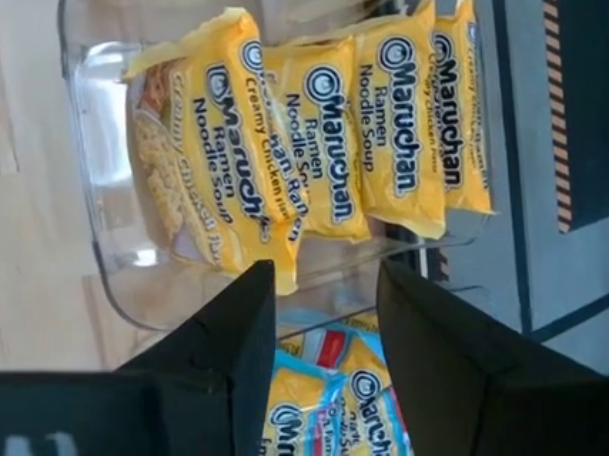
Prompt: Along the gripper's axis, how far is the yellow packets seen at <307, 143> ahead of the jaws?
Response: 18.4 centimetres

